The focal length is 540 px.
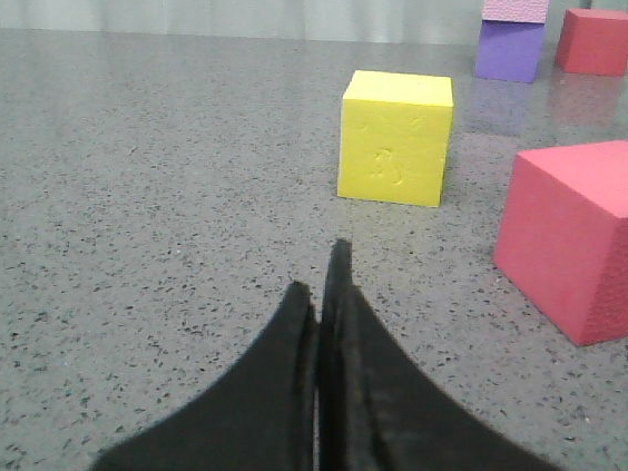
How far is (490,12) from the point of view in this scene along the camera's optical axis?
522 millimetres

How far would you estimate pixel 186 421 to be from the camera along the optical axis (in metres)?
0.068

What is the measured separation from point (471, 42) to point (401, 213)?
49.2 cm

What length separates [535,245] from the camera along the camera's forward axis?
0.234m

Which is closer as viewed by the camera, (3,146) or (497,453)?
(497,453)

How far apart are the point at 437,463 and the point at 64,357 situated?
0.185 meters

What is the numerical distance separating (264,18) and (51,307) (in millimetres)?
565

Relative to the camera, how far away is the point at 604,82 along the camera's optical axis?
556mm

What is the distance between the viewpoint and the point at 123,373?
0.204 meters

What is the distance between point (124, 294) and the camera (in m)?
0.243

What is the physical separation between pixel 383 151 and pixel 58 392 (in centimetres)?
19.5

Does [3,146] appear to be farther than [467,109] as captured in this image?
No

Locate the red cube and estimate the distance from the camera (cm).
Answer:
(596, 236), 19.9 cm

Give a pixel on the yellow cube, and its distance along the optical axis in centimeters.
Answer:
(396, 136), 29.8 centimeters

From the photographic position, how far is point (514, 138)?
41.3cm

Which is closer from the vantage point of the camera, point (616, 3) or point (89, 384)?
point (89, 384)

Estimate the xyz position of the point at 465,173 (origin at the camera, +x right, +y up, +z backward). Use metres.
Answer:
(0.101, 0.041, -0.358)

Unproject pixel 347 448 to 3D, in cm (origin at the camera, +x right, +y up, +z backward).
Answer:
(0.4, -2.7, -7.3)

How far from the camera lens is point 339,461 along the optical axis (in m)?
0.080
